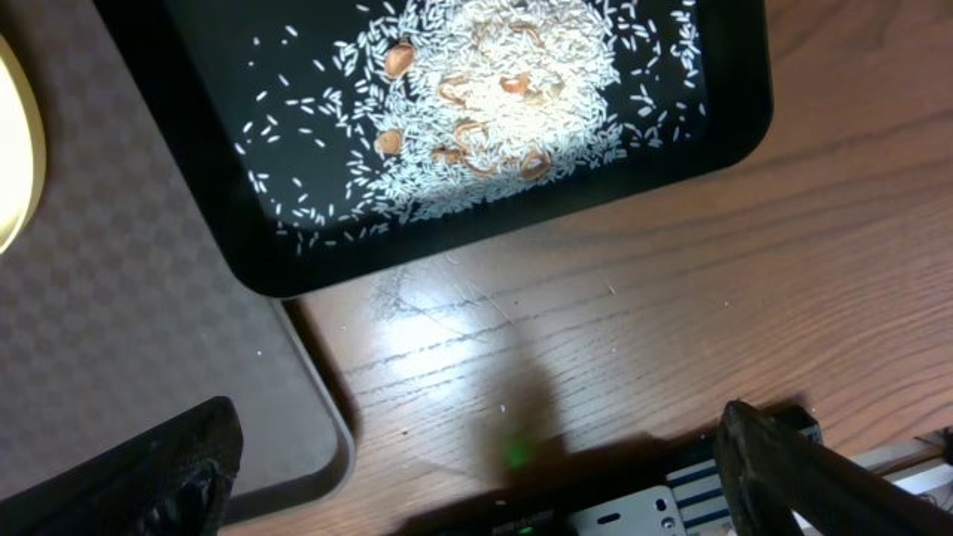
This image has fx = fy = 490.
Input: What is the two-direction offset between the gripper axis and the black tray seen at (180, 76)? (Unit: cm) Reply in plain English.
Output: The in-plane displacement from the gripper axis to the black tray seen at (180, 76) amounts to 15 cm to the left and 6 cm up.
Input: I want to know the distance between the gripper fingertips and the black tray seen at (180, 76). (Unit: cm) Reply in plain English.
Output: Estimated at 24 cm.
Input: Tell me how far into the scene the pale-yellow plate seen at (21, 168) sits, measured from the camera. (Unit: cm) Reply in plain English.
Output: Depth: 26 cm.
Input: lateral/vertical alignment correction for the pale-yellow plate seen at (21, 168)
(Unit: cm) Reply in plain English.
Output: The move is 24 cm to the left and 1 cm up.
